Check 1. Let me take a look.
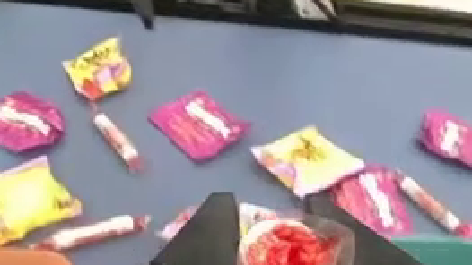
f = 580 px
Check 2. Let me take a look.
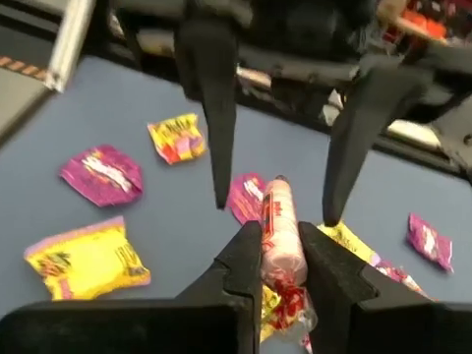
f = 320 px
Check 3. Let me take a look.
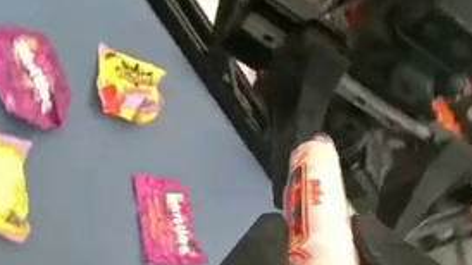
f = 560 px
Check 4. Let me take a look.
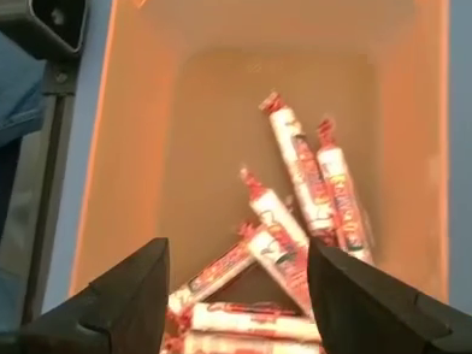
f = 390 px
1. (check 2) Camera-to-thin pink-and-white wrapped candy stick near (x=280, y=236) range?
Approximately 9.1 centimeters
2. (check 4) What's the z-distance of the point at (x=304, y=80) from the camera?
Approximately 21.0 centimeters
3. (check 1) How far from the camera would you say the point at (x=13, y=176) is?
Approximately 47.1 centimeters
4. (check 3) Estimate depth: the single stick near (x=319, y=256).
Approximately 8.7 centimeters
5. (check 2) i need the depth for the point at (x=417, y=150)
Approximately 62.7 centimeters
